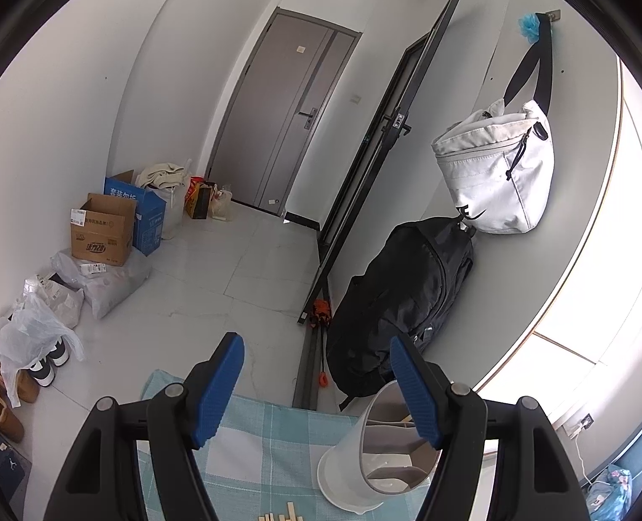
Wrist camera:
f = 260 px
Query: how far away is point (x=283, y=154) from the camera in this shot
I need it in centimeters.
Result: Roughly 224 cm from the viewpoint.
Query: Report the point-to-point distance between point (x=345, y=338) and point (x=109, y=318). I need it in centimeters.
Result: About 86 cm.
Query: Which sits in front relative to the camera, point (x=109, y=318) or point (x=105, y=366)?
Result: That's point (x=105, y=366).
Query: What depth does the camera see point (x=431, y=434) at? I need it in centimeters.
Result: Roughly 6 cm from the viewpoint.
